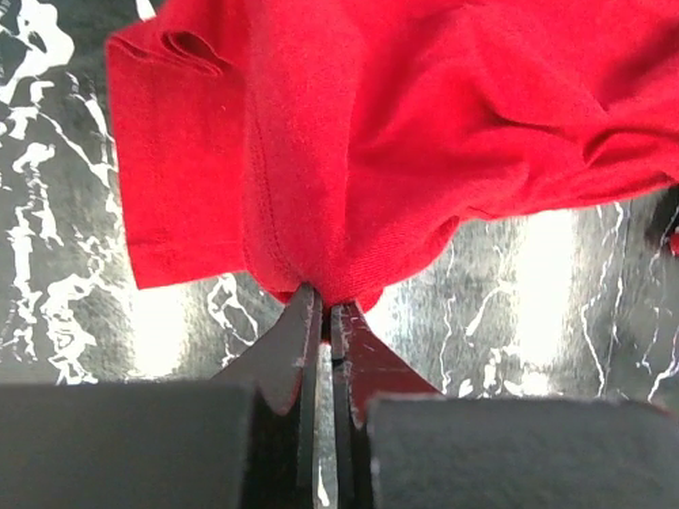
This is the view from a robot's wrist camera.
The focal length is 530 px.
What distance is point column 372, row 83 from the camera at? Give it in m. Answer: 0.256
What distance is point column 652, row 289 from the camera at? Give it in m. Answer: 0.356
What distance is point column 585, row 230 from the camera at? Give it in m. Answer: 0.340
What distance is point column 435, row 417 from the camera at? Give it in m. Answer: 0.034
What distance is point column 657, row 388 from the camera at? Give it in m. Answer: 0.374
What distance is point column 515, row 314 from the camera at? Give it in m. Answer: 0.346
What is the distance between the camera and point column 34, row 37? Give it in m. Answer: 0.272
